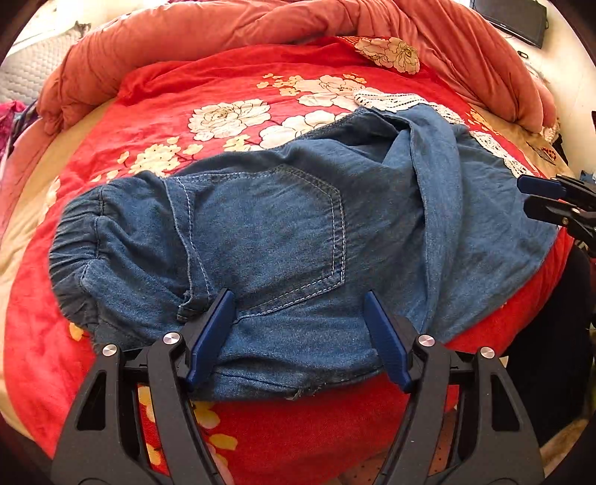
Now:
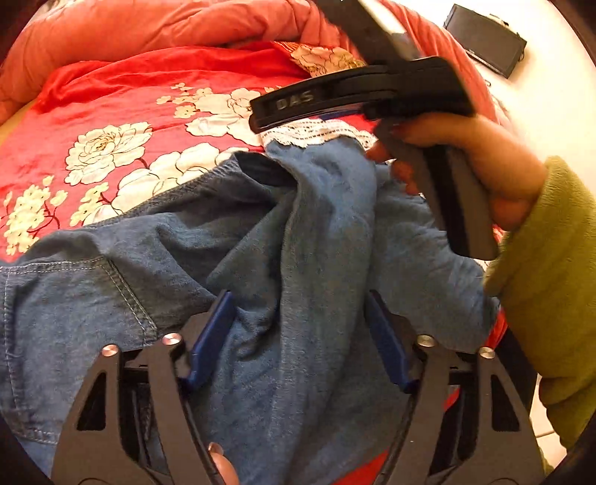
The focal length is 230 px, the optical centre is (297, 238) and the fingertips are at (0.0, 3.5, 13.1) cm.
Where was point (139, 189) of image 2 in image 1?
[282, 136]
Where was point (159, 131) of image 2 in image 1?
[274, 104]
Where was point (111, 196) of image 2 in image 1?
[257, 140]
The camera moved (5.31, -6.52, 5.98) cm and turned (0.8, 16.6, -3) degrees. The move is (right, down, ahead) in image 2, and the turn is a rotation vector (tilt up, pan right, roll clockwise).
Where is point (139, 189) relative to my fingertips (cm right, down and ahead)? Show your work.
Match in image 1: (282, 136)
Lens distortion: too large to triangulate
Depth: about 14.9 cm
Right of the camera: about -12.6 cm
Down from the camera: about -3.8 cm
From the fingertips = (right, down, depth) - fingertips = (-12.6, -3.8, 14.9) - (0.0, 3.5, 13.1) = (-12.6, -7.3, 1.8) cm
Between the fingers? no
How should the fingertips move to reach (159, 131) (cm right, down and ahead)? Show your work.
Match in image 1: (274, 104)
Lens distortion: too large to triangulate
Depth: about 19.9 cm
Right of the camera: about -15.2 cm
Down from the camera: about -11.7 cm
From the fingertips = (right, down, depth) - fingertips = (-15.2, -11.7, 19.9) - (0.0, 3.5, 13.1) = (-15.2, -15.2, 6.8) cm
Between the fingers? no
